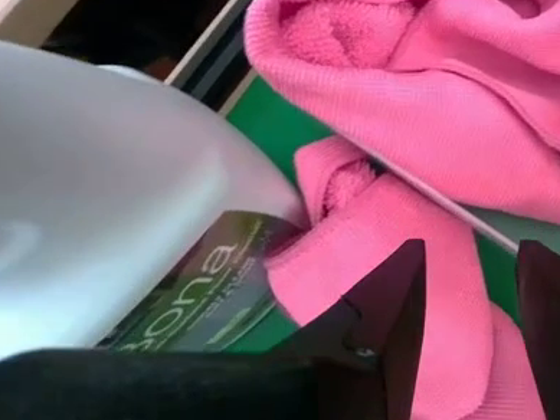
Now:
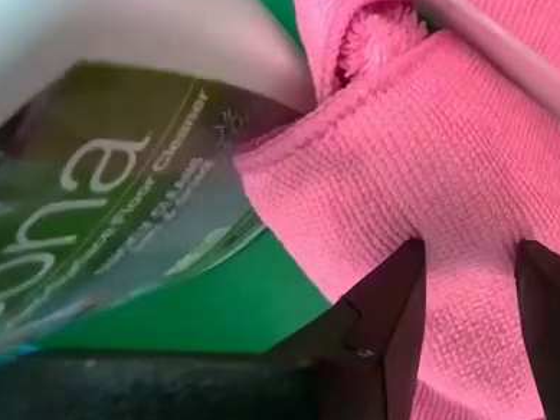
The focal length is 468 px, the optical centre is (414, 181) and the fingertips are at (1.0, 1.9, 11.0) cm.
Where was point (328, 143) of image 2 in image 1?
[319, 248]
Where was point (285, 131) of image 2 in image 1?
[296, 242]
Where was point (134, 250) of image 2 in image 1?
[206, 316]
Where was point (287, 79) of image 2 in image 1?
[295, 210]
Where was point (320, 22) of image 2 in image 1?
[312, 179]
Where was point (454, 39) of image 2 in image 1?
[391, 179]
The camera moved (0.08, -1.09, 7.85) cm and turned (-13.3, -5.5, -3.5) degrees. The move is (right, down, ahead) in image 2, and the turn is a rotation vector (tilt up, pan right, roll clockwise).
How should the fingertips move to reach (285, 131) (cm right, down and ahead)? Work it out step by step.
Match in image 1: (296, 242)
Lens distortion: small
Corrected for the turn = (296, 242) rotated by (13.3, 5.5, 3.5) degrees = (343, 127)
Shift in x = 343 - 285 = 58 px
Pixels from centre = 343 - 414 = -71 px
Depth = (focal length × move right - pixels from centre × move ahead) / shift = (468 × 0.08 - (-71) × 7.85) / 58 = (37.44 - (-557.35)) / 58 = 594.79 / 58 = 10.3 cm
Right of the camera = (x - centre x) × depth / focal length = (285 - 414) × 10.3 / 468 = -2.8 cm
Down from the camera = (y - centre y) × depth / focal length = (131 - 181) × 10.3 / 468 = -1.1 cm
Offset = (right, down, depth) - fingertips = (-2.8, -1.1, 10.3) - (1.0, 1.9, 11.0) = (-3.8, -3.0, -0.7) cm
Would the fingertips close on that exact spot? no
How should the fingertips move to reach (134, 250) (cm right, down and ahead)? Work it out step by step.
Match in image 1: (206, 316)
Lens distortion: small
Corrected for the turn = (206, 316) rotated by (13.3, 5.5, 3.5) degrees = (260, 190)
Shift in x = 260 - 134 = 126 px
Pixels from centre = 260 - 414 = -154 px
Depth = (focal length × move right - pixels from centre × move ahead) / shift = (468 × 0.08 - (-154) × 7.85) / 126 = (37.44 - (-1208.9)) / 126 = 1246.34 / 126 = 9.9 cm
Right of the camera = (x - centre x) × depth / focal length = (134 - 414) × 9.9 / 468 = -5.9 cm
Down from the camera = (y - centre y) × depth / focal length = (250 - 181) × 9.9 / 468 = 1.5 cm
Offset = (right, down, depth) - fingertips = (-5.9, 1.5, 9.9) - (1.0, 1.9, 11.0) = (-6.9, -0.4, -1.1) cm
Would the fingertips close on that exact spot? no
